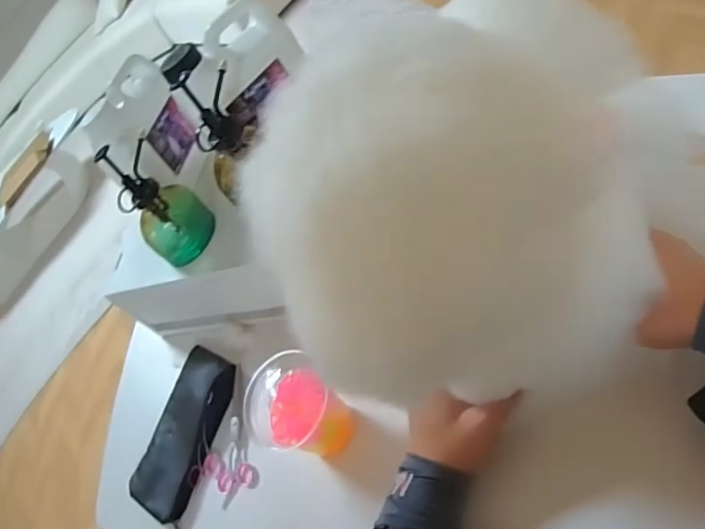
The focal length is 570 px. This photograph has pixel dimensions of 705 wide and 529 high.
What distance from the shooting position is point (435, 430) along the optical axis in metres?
0.435

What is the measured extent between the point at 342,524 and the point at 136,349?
449 millimetres

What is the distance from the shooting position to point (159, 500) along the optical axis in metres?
0.617

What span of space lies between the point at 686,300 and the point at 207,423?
1.755 feet

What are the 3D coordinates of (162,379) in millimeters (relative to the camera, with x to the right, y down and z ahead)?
(-269, 142, 738)

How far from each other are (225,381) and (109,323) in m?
1.651

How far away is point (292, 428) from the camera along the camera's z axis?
53.5 cm

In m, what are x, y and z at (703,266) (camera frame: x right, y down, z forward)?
(0.265, -0.002, 0.375)

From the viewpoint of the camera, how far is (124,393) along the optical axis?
0.775 metres

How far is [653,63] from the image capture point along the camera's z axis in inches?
75.16

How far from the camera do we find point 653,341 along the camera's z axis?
14.96 inches

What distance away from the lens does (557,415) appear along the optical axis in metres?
0.402

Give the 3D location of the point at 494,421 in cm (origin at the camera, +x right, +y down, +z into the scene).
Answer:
(10.8, 12.3, 42.3)

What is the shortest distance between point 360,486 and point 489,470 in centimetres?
16.3

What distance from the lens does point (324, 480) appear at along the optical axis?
55.5 centimetres

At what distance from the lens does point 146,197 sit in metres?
0.597
